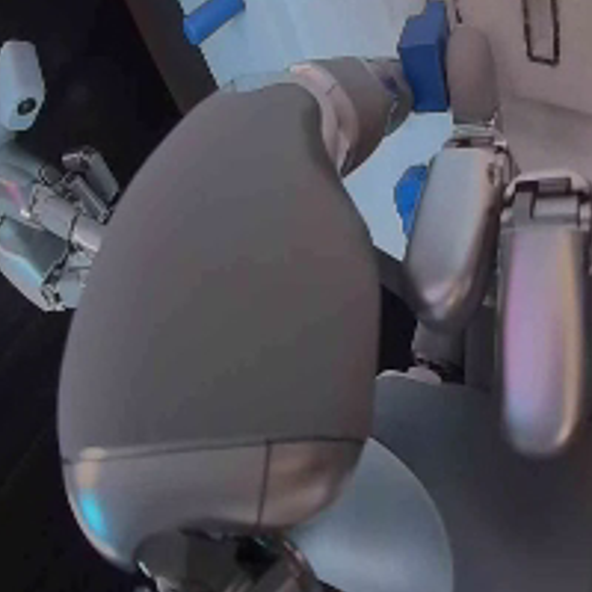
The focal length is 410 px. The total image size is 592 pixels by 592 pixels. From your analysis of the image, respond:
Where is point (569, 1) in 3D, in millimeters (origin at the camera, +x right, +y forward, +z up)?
(75, 81, 63)

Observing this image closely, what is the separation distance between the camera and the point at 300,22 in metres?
0.20

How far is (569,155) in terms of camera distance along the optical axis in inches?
4.89

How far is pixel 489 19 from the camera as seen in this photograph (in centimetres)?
10.6

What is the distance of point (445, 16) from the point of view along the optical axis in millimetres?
113

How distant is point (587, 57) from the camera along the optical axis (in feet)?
0.29

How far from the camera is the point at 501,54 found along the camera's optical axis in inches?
4.41

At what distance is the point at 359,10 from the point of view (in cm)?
15.6

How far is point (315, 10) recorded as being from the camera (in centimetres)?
18.6

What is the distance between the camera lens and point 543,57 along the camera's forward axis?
10.0cm
